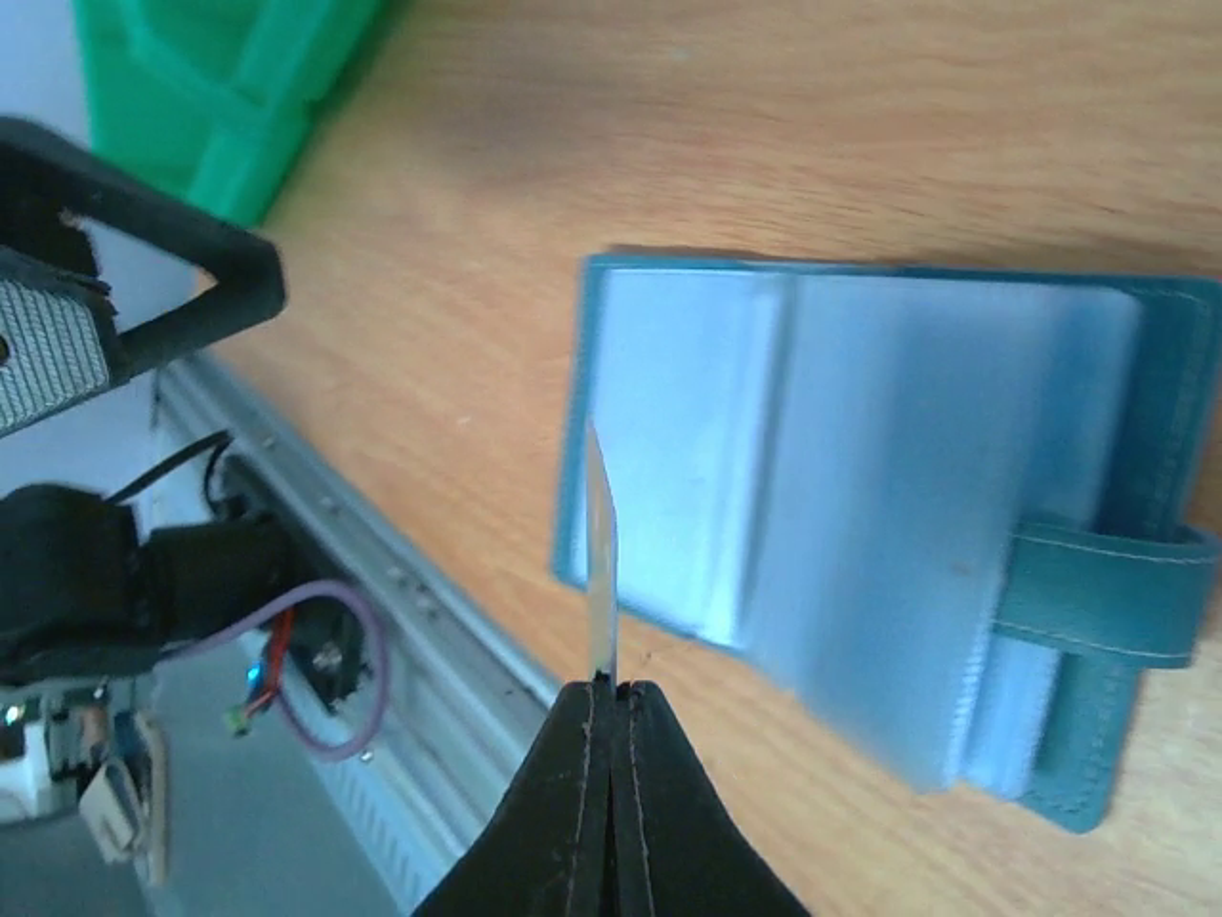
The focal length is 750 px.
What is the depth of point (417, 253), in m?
0.32
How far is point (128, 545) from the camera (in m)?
0.36
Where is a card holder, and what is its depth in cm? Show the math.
Position in the image: (902, 486)
Opposite edges: (875, 758), (897, 269)
Apparent size = sqrt((897 - 875)^2 + (758 - 269)^2) = 489 px
Actual size ≈ 10.1 cm
Depth = focal length * actual size / apparent size = 750 * 10.1 / 489 = 15.5 cm
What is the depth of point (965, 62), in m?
0.15
